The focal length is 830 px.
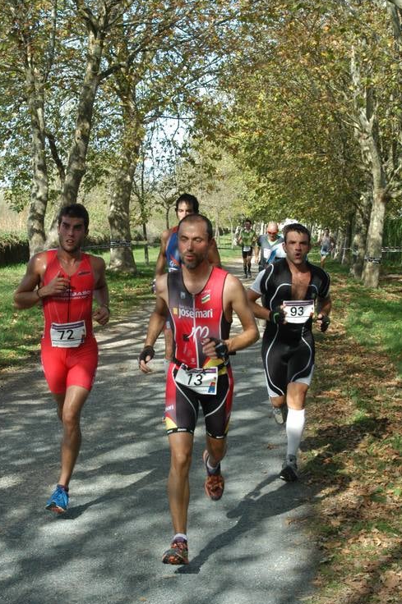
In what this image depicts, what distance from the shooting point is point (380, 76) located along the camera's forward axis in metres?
19.3

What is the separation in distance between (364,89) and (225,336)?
21630 mm

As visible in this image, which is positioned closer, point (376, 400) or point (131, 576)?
point (131, 576)

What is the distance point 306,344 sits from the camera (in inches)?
273

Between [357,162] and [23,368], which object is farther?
[357,162]

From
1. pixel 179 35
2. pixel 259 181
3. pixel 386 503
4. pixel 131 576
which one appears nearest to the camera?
pixel 131 576

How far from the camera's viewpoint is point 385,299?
22.0 meters

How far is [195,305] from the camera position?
502 centimetres

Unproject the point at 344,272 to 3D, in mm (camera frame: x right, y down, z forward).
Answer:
(6555, -1330, 38020)

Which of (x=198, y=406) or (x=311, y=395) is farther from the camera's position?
(x=311, y=395)

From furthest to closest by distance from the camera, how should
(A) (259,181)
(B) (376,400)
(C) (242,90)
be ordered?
(A) (259,181) → (C) (242,90) → (B) (376,400)

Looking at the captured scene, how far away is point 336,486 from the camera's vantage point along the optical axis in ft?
20.9

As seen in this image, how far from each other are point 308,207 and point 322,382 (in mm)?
27255

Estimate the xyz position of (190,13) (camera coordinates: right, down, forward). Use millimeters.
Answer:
(-232, -6280, 18112)

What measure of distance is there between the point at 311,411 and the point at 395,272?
92.9ft

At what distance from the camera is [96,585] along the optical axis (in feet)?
14.7

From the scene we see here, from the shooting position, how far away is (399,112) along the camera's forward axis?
79.2 feet

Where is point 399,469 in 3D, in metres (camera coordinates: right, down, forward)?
(1.61, 1.36, 6.77)

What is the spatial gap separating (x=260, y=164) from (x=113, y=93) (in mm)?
9236

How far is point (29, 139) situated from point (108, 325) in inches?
430

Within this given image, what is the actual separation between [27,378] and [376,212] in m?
18.3

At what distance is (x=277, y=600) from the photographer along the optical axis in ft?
14.3

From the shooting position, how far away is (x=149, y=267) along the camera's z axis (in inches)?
1489
